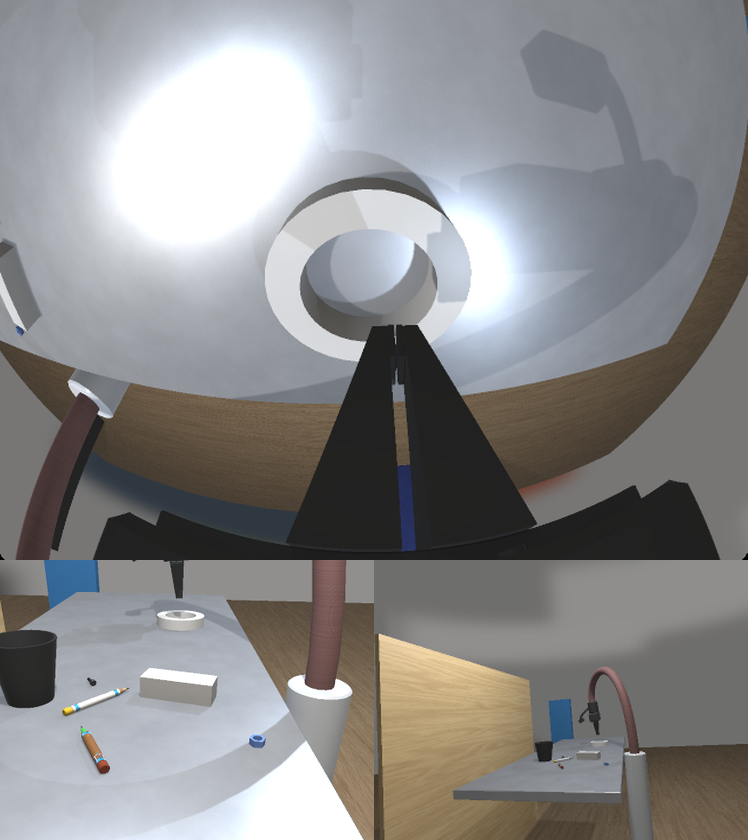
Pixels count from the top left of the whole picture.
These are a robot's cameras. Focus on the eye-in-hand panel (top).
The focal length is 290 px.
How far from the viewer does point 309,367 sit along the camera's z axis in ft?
0.752

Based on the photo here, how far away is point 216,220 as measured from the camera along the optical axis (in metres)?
0.155

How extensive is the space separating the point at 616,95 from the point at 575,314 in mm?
181

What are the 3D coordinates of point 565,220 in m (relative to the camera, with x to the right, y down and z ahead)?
(0.128, -0.039, 0.165)

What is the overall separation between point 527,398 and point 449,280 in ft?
5.892

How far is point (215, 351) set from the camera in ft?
0.710

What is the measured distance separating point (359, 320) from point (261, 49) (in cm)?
17.4

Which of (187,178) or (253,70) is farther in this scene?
(187,178)

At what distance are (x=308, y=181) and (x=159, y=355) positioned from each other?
0.225 metres

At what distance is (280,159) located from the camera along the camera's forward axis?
13.8 cm

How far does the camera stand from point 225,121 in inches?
4.86

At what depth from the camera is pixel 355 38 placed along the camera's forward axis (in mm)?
106

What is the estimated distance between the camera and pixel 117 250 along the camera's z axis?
159 mm

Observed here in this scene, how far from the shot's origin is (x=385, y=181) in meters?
0.141

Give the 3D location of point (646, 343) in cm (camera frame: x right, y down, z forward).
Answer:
(36.7, 9.0, 26.5)

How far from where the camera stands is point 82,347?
0.221 m

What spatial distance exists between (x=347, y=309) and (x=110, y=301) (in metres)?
0.214

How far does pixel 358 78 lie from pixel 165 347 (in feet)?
0.861

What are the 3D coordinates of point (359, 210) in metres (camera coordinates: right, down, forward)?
(-0.006, -0.032, 0.133)
